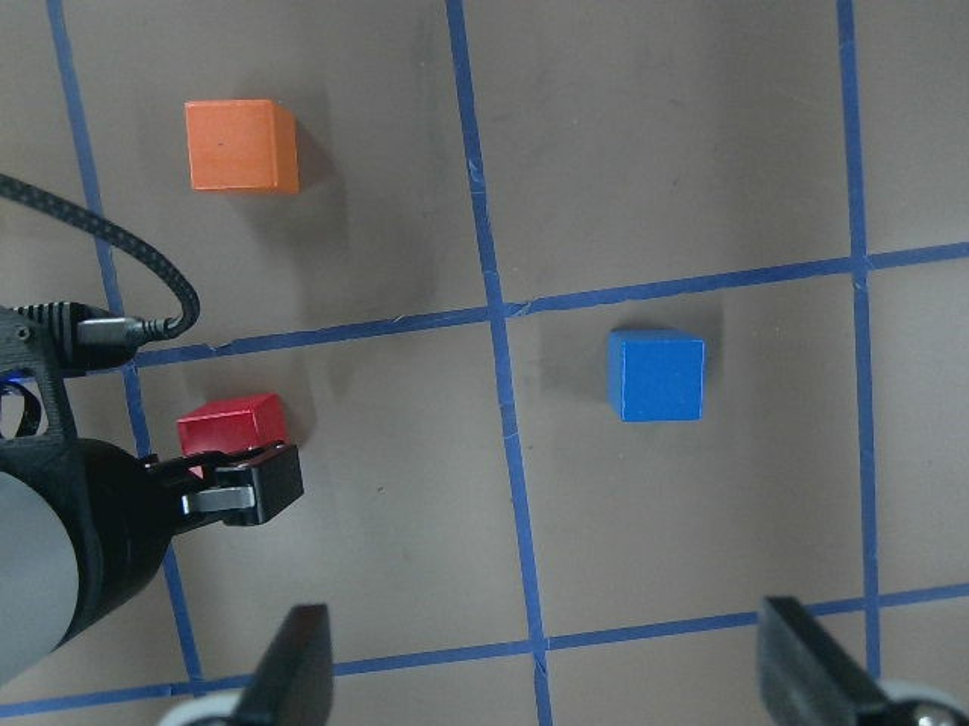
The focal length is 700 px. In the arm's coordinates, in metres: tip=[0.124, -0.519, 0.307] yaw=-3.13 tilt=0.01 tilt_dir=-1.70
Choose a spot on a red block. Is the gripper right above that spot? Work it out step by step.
Red block: pixel (250, 422)
Where the gripper would land: (506, 402)
Error right in the picture: about -0.154 m
Error up in the picture: about 0.000 m
Picture right, in the arm's axes = (cos(yaw), sin(yaw)) = (cos(-3.13), sin(-3.13)) = (-1.000, -0.012)
Picture up, in the arm's axes = (-sin(yaw), cos(yaw)) = (0.012, -1.000)
Move = error right * picture right + error up * picture up = -0.154 * (-1.000, -0.012) + 0.000 * (0.012, -1.000) = (0.154, 0.002) m
Goal = tip + move = (0.124, -0.519) + (0.154, 0.002) = (0.278, -0.517) m
Distance to move = sqrt(0.154^2 + 0.002^2) = 0.154 m
Lined up (within 0.02 m)? 0.154 >= 0.02, so no
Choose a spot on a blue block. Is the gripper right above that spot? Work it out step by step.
Blue block: pixel (654, 363)
Where the gripper would land: (506, 402)
Error right in the picture: about 0.087 m
Error up in the picture: about 0.029 m
Picture right, in the arm's axes = (cos(yaw), sin(yaw)) = (cos(-3.13), sin(-3.13)) = (-1.000, -0.012)
Picture up, in the arm's axes = (-sin(yaw), cos(yaw)) = (0.012, -1.000)
Move = error right * picture right + error up * picture up = 0.087 * (-1.000, -0.012) + 0.029 * (0.012, -1.000) = (-0.087, -0.030) m
Goal = tip + move = (0.124, -0.519) + (-0.087, -0.030) = (0.037, -0.549) m
Distance to move = sqrt((-0.087)^2 + (-0.030)^2) = 0.092 m
Lined up (within 0.02 m)? 0.092 >= 0.02, so no
